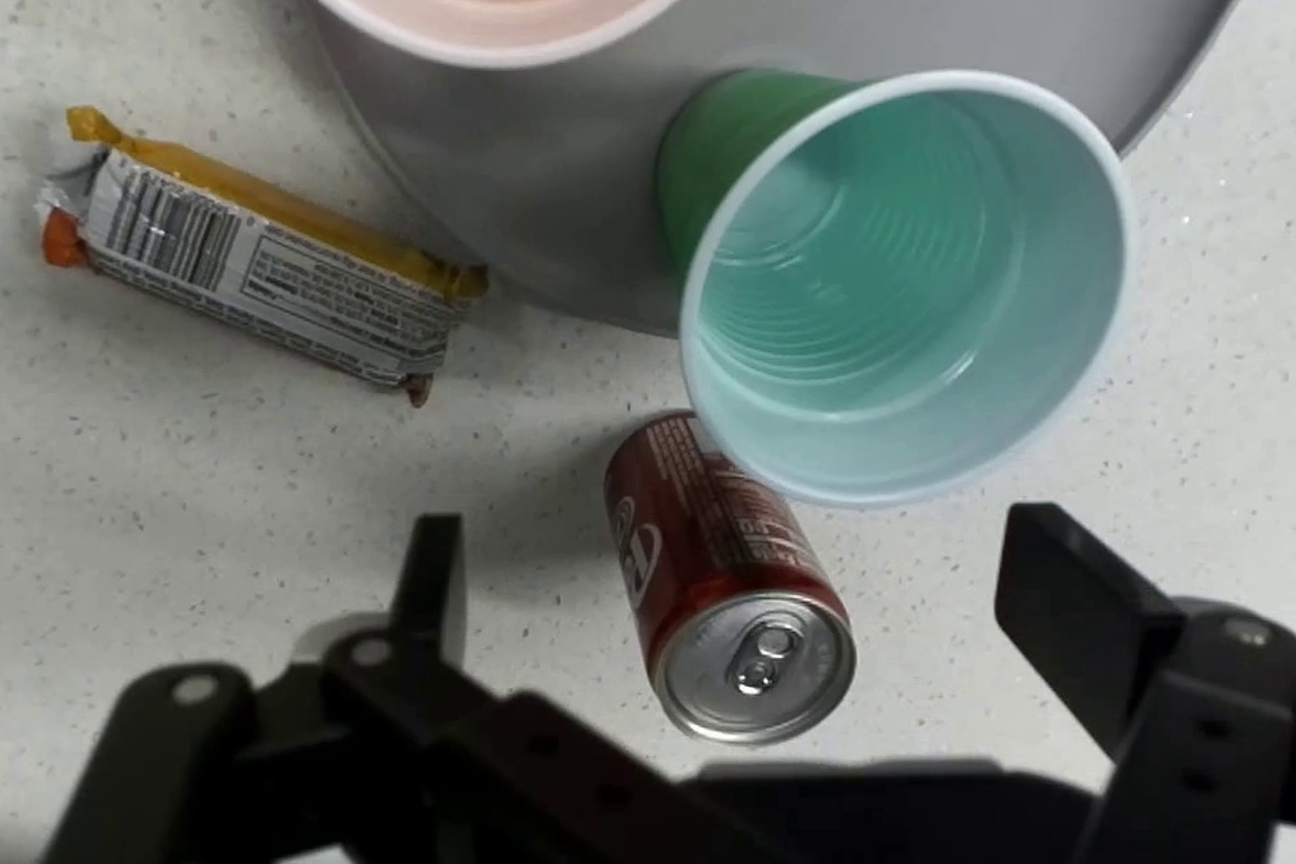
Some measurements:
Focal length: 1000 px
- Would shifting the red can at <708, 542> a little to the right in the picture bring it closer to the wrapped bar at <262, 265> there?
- no
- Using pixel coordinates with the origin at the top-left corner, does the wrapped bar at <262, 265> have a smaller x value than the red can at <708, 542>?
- yes
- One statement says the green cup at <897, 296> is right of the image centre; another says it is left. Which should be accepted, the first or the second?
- the first
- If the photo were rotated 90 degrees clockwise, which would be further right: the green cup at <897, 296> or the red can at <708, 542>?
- the green cup
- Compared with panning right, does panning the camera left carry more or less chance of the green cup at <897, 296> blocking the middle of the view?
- less
